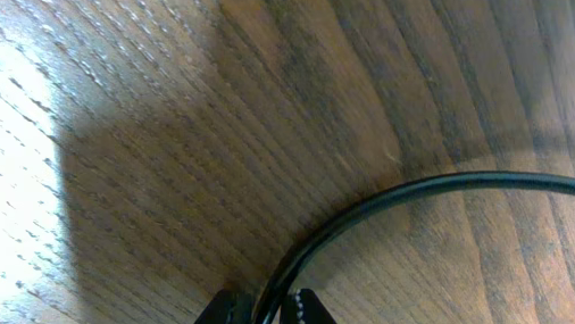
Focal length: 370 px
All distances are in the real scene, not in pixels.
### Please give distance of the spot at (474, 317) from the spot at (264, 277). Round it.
8 centimetres

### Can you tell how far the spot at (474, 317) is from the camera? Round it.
13 centimetres.

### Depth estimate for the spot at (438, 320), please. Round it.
It's about 12 centimetres away.

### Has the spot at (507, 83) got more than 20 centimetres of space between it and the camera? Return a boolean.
False

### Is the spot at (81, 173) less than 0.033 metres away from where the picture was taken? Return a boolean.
False

